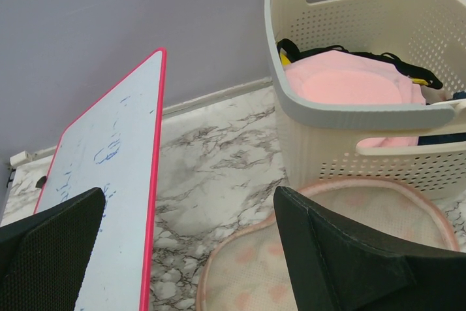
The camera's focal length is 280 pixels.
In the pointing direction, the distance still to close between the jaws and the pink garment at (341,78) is 24 centimeters.
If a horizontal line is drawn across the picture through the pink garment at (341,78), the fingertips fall below it.
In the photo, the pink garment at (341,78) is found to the right of the gripper.
